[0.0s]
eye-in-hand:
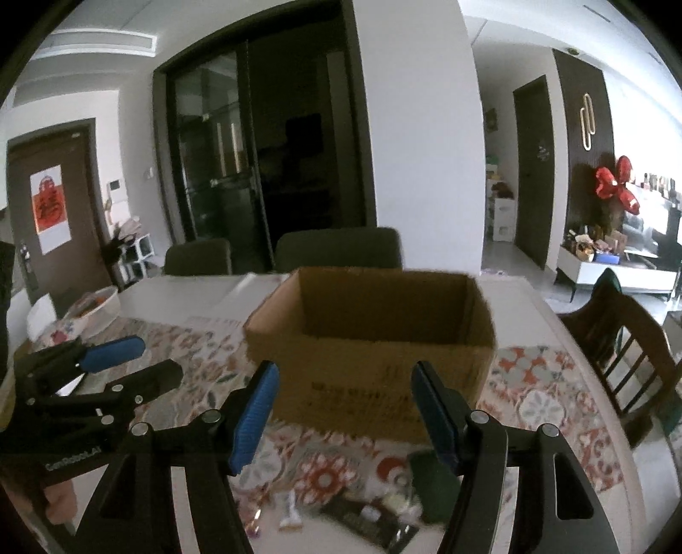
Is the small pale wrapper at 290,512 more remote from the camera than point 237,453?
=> yes
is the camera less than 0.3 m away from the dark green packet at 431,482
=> yes
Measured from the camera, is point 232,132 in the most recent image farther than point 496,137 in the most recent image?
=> no
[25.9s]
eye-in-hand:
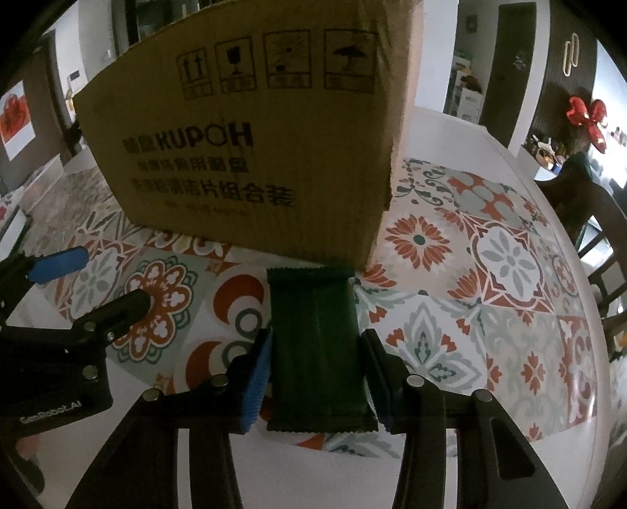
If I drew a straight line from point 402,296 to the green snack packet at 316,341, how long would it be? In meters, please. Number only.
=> 0.063
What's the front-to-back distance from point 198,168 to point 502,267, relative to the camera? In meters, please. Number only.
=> 0.043
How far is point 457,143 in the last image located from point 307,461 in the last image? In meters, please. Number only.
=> 0.422
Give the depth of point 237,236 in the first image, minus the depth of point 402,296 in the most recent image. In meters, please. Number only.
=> 1.584
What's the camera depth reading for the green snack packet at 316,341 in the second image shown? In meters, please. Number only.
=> 0.114
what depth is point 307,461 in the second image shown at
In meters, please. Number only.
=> 0.088
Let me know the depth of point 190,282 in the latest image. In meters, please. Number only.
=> 0.151
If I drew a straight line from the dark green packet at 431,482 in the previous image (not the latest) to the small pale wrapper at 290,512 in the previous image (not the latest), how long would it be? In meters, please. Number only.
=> 0.147
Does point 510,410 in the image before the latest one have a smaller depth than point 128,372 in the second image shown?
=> no
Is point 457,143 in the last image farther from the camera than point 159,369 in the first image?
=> yes
